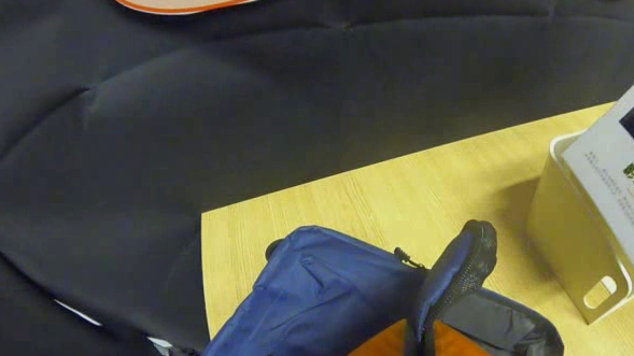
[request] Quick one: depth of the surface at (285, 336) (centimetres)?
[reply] About 36.3 cm
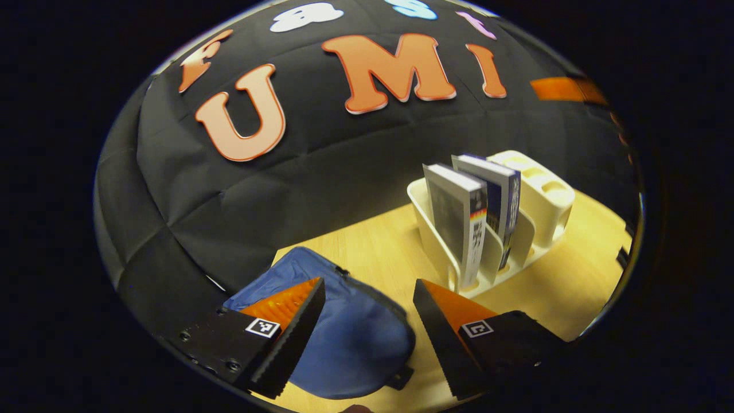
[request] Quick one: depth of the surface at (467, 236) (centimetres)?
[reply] About 24.4 cm
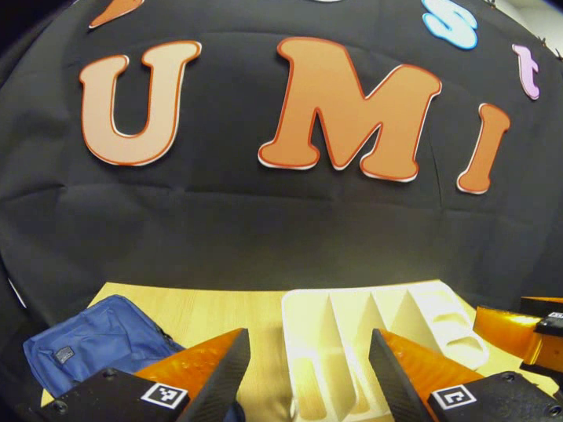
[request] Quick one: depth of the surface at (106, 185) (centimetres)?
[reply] About 50.2 cm
